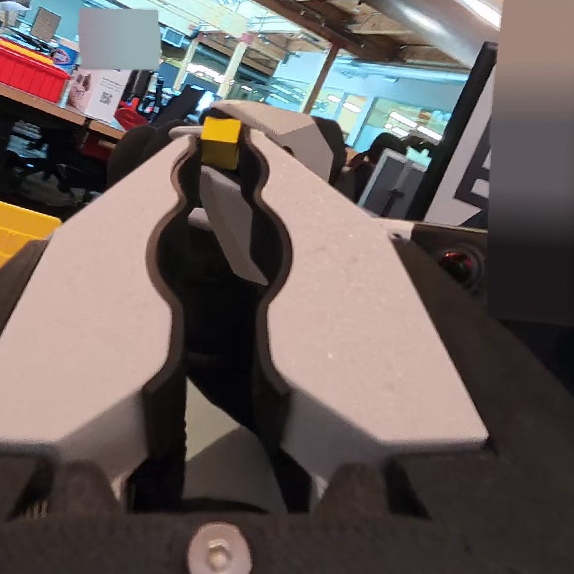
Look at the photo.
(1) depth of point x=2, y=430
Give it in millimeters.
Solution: 64 mm from the camera.
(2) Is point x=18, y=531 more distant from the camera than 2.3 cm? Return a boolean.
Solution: true
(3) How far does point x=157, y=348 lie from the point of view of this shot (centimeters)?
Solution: About 7.6 cm.
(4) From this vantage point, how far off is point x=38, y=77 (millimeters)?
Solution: It's 1562 mm away.
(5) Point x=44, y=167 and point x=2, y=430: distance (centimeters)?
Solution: About 340.1 cm, straight-line.
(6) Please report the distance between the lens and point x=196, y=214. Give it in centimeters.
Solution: Point x=196, y=214 sits about 19.4 cm away.
